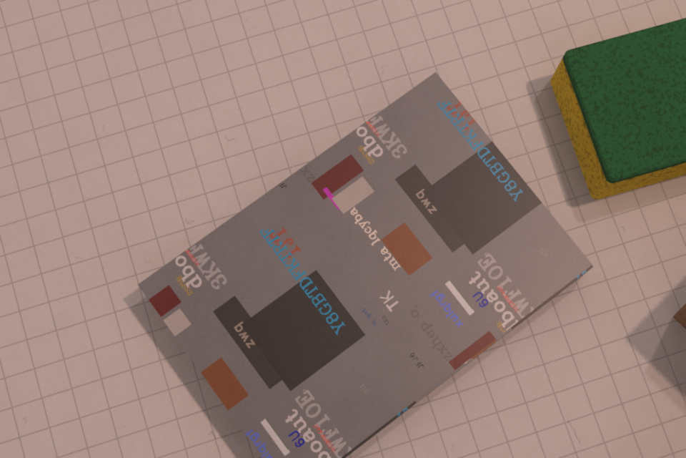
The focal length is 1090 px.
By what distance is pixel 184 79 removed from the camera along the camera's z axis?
1.847 ft

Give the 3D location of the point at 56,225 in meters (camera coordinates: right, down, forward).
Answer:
(-0.144, -0.002, 0.544)

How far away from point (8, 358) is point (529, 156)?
0.278 m

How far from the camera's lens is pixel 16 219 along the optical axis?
21.44 inches

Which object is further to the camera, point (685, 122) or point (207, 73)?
point (207, 73)

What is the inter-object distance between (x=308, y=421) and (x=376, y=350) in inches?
1.80

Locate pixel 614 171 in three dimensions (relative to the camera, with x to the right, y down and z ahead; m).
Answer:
(0.129, -0.027, 0.515)

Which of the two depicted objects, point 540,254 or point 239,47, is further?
point 239,47

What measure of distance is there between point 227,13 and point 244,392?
7.93 inches

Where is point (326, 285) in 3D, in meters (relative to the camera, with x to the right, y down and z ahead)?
(-0.008, 0.027, 0.515)

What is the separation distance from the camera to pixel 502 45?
1.869ft

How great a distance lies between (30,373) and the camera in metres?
0.527

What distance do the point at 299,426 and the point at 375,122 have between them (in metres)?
0.152

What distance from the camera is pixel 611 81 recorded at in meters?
0.526

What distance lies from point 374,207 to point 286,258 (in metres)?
0.049

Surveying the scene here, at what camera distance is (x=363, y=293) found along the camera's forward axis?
1.688ft

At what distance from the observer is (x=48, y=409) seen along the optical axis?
0.523 metres

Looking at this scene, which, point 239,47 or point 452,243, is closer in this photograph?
point 452,243

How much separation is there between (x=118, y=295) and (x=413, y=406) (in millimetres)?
155

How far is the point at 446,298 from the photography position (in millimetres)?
514

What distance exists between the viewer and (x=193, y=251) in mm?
518
